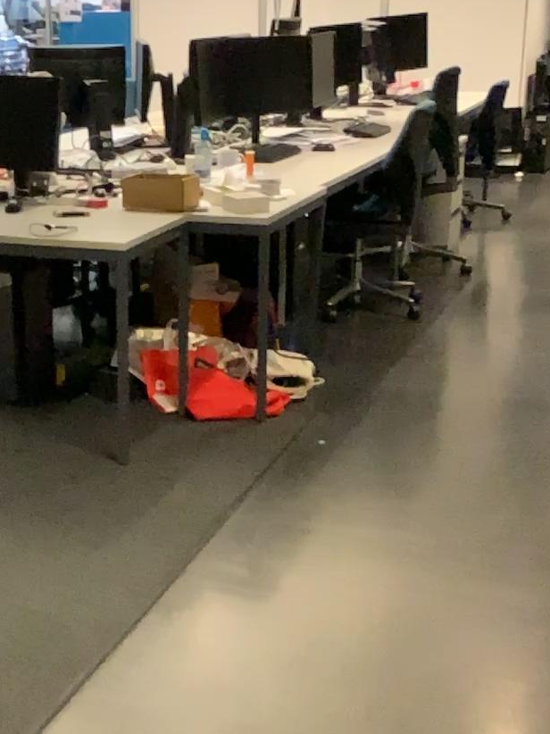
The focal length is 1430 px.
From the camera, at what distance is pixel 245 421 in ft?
16.2

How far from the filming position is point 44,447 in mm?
4638

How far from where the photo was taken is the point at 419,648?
3.35 meters

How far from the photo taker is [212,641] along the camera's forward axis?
336 cm

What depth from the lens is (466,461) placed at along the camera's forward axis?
466 centimetres

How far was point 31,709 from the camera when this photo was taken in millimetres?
3008

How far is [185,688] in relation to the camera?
10.3ft

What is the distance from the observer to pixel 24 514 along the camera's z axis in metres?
4.08
